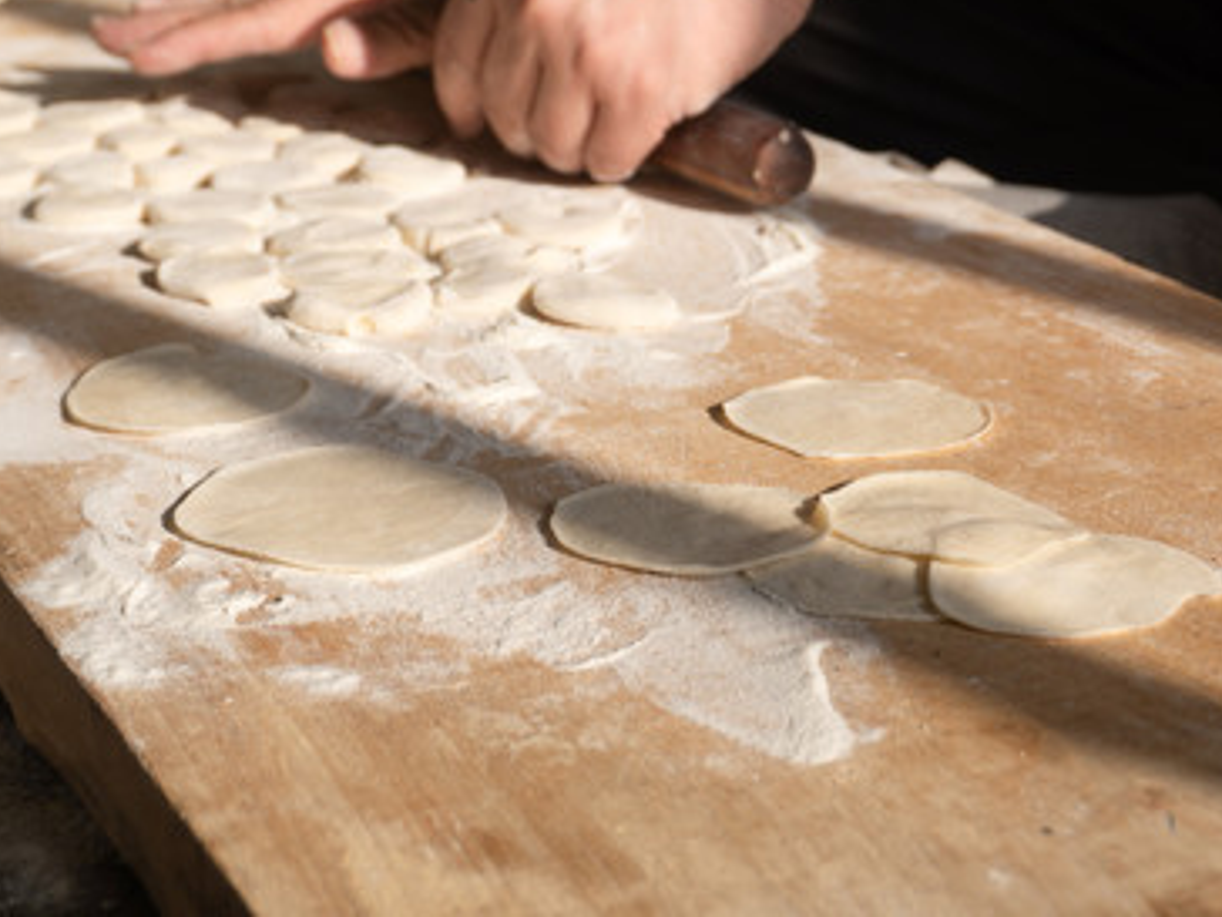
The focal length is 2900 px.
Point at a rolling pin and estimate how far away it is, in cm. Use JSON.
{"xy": [740, 152], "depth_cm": 100.3}
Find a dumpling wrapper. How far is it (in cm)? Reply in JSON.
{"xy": [344, 508], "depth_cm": 80.7}
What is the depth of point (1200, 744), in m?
0.725
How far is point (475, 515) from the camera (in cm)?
80.3
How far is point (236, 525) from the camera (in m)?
0.797
